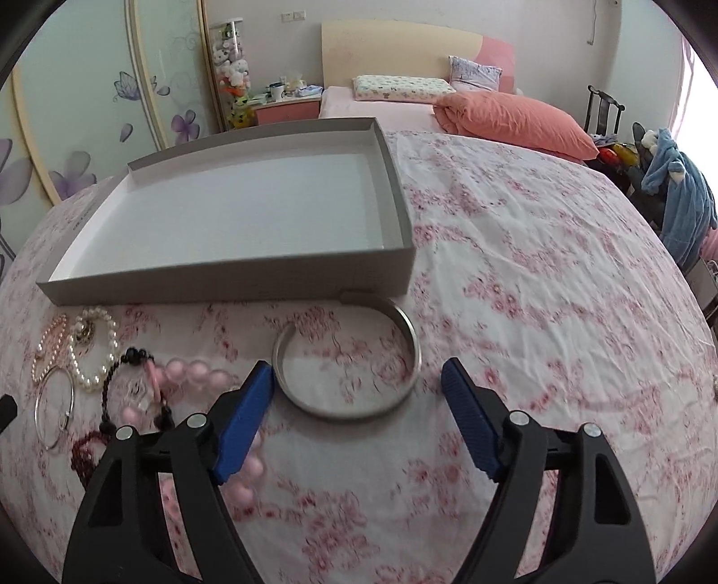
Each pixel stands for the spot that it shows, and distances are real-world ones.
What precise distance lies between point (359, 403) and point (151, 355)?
0.119 meters

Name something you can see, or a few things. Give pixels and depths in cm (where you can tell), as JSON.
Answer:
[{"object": "shallow grey box", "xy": [234, 281], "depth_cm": 13.0}, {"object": "wide grey cuff bangle", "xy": [350, 360]}, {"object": "thin silver bangle", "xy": [54, 411]}]

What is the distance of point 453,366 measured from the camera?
0.105 meters

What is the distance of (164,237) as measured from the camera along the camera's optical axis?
18.6 cm

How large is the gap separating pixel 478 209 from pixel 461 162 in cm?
9.4

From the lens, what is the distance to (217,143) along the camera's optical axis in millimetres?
252

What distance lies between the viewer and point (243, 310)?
0.144m

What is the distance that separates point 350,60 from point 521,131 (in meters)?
1.393

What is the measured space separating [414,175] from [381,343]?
169 mm

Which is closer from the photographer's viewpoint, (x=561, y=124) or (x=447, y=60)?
(x=561, y=124)

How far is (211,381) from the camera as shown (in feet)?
0.385

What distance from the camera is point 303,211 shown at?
0.195 m

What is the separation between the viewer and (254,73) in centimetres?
150.8

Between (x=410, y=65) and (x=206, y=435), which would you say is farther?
(x=410, y=65)

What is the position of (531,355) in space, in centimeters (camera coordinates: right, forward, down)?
(9.2, 12.4, 3.4)

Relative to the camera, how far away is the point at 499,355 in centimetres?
12.5

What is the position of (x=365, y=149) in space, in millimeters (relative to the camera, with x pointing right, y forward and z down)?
(6, 256, -144)

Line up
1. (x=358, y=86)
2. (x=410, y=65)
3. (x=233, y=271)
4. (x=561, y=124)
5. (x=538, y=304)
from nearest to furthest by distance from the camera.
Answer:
(x=233, y=271), (x=538, y=304), (x=561, y=124), (x=358, y=86), (x=410, y=65)
